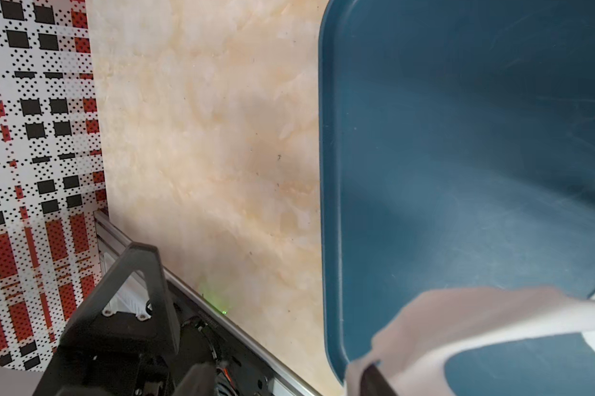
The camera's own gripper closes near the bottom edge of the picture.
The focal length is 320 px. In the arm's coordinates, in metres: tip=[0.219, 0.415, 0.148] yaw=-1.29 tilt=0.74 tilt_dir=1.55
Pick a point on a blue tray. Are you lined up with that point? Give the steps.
Blue tray: pixel (529, 54)
Spot straight below the gripper: (427, 252)
Error right in the image ≈ 0.033 m
Error up in the image ≈ 0.098 m
Image right, in the arm's axes = (cos(yaw), sin(yaw)) = (cos(-1.29), sin(-1.29)) = (0.277, -0.961)
Image up, in the arm's axes = (-sin(yaw), cos(yaw)) = (0.961, 0.277)
Move = error right × image right + error up × image up = 0.033 × (0.277, -0.961) + 0.098 × (0.961, 0.277) = (0.103, -0.005) m
New position = tip + move = (0.219, 0.415) + (0.103, -0.005) = (0.322, 0.410) m
Length of the move = √(0.103² + (-0.005)²) = 0.103 m
Lined up (within 0.02 m)? 0.103 ≥ 0.02, so no
